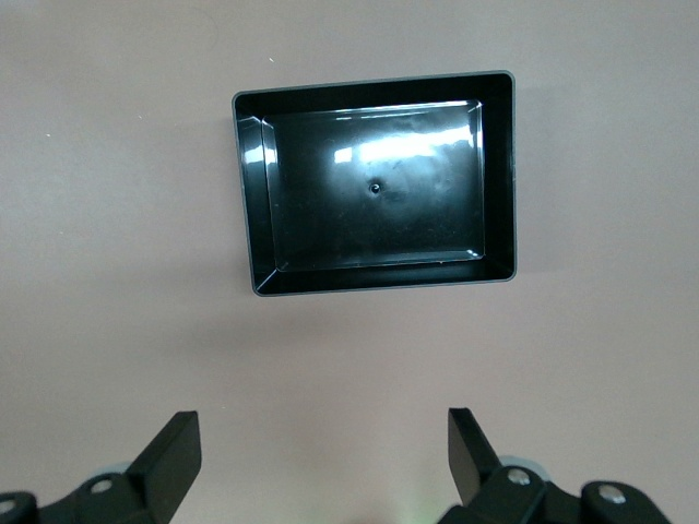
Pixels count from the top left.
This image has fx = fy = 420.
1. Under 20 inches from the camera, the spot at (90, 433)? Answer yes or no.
no
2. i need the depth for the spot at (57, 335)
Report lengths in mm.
638 millimetres
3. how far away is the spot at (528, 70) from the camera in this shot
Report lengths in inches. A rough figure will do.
22 inches
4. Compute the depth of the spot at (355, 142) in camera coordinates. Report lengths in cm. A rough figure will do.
58 centimetres
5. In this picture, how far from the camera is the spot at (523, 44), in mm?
552 millimetres
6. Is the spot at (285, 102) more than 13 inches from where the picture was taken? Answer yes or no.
yes
